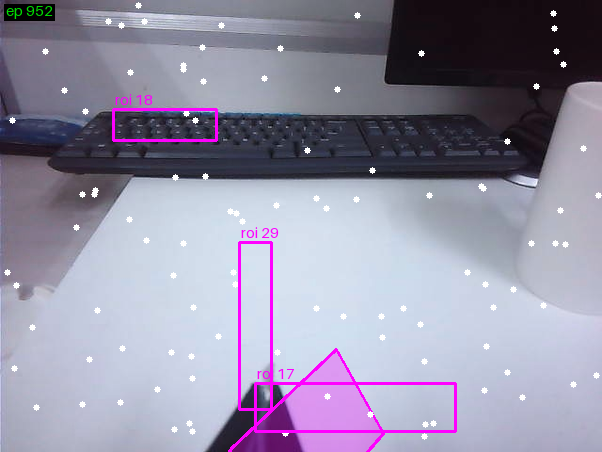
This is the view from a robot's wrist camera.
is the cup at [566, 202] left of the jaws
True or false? false
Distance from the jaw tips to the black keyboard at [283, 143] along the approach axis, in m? about 0.342 m
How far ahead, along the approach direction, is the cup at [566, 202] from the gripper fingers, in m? about 0.158 m
